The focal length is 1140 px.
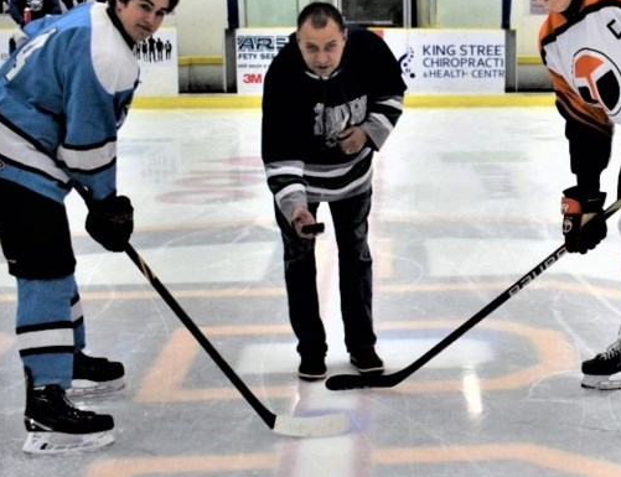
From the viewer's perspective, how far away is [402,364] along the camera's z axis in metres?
3.72

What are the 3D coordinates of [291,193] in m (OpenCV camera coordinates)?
(-0.05, -0.13, 3.30)

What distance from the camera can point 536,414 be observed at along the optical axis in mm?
3214

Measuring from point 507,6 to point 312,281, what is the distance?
407 inches

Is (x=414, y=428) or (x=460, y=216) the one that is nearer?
(x=414, y=428)

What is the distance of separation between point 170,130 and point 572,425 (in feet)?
25.2

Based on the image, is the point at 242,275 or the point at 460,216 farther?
the point at 460,216

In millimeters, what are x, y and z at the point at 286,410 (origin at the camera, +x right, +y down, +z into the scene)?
(-67, 501, 3343)

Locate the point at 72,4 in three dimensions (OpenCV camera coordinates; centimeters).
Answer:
(-269, -266, 1323)

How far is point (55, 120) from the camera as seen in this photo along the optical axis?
301 centimetres

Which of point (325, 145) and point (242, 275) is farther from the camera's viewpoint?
point (242, 275)

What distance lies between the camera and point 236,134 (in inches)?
395

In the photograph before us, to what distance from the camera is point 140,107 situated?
483 inches

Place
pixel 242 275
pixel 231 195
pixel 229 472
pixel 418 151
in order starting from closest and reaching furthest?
1. pixel 229 472
2. pixel 242 275
3. pixel 231 195
4. pixel 418 151

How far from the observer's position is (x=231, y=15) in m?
12.7

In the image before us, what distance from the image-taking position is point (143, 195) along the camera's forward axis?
7.08 metres

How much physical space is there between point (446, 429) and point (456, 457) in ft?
0.73

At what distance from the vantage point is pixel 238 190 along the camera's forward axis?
717 centimetres

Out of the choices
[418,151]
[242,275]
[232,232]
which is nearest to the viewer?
[242,275]

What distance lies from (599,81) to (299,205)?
913mm

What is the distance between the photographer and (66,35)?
292 centimetres

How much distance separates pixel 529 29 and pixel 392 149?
5219 mm

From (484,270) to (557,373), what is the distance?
1.39 m
